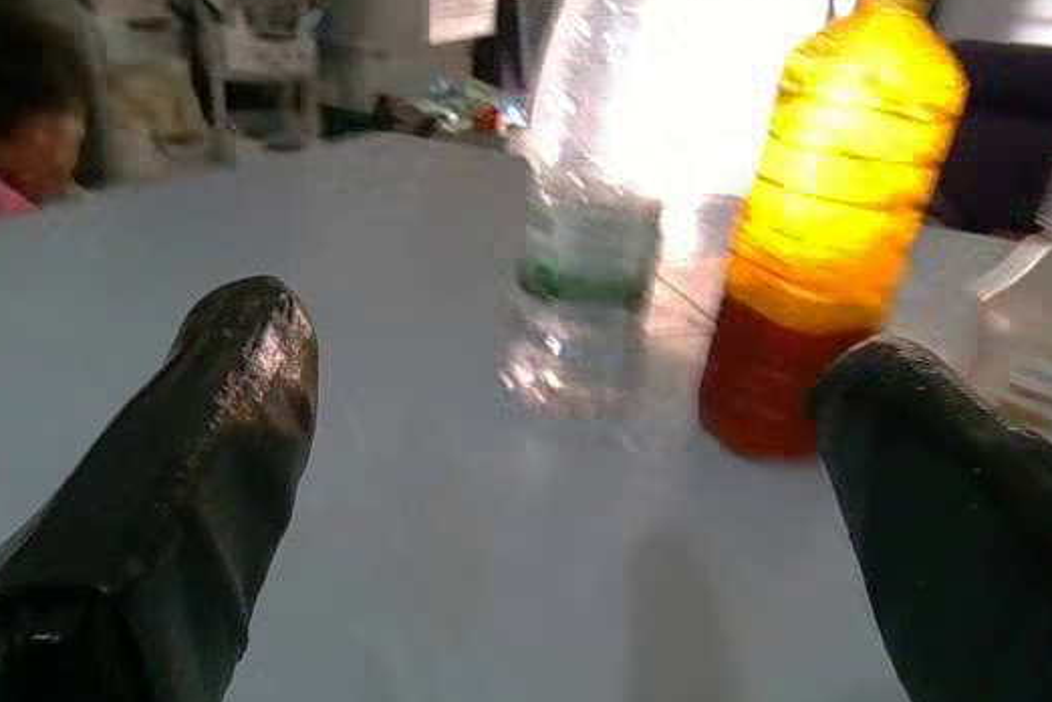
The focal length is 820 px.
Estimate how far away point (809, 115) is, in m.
0.295
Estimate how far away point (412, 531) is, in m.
0.263
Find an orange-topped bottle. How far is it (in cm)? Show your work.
Position in the image: (877, 87)
Endpoints: (761, 166), (921, 219)
Apparent size = √((921 − 761)² + (219 − 166)²) = 169 px
Physical size ≈ 6.3 cm
Distance = focal length × physical size / apparent size = 820 × 6.3 / 169 = 30.6 cm
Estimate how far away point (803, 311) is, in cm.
31.5
